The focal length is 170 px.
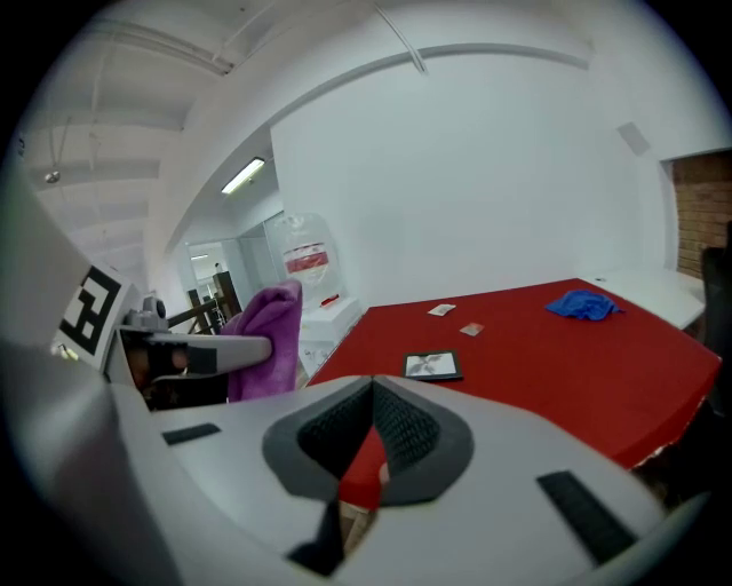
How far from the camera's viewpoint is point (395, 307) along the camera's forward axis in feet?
2.992

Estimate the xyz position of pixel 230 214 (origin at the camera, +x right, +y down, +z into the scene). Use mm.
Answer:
(-3609, -2000, 3593)

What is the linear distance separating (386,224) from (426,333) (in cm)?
56.4

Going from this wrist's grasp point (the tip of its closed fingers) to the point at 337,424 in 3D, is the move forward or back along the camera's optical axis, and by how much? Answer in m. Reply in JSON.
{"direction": "back", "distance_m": 0.039}

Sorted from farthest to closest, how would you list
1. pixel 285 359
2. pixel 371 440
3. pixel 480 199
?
1. pixel 480 199
2. pixel 371 440
3. pixel 285 359

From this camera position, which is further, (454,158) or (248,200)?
(248,200)

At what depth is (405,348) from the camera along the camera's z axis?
0.540 meters

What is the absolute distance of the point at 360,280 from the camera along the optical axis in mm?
978

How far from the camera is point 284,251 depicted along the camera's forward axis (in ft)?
2.411

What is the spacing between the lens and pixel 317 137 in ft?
2.655

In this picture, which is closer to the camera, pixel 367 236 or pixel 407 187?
pixel 407 187

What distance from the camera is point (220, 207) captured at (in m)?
3.284

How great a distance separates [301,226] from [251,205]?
3.901 metres

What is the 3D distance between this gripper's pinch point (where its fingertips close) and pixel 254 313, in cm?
10.9

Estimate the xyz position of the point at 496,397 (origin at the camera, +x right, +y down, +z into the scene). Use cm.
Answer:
(26.0, 21.7, 27.0)

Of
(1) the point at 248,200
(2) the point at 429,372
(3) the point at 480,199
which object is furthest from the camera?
(1) the point at 248,200

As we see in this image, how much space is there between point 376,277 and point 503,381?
744 mm

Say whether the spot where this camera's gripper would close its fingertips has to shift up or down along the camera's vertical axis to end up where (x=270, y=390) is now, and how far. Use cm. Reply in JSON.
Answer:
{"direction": "down", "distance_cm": 4.3}

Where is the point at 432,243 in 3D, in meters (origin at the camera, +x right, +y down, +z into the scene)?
(0.314, -0.233, 0.798)

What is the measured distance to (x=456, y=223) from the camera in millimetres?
736

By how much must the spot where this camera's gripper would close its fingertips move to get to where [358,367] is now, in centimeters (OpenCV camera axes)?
(-2.3, 18.1, 39.2)

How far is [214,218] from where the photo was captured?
320.3 centimetres

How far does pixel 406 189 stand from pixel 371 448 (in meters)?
0.954

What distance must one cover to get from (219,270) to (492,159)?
8.174 feet

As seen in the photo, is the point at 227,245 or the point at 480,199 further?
the point at 227,245

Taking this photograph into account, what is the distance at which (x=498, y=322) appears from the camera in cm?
51.7

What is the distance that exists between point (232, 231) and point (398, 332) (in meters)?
5.109
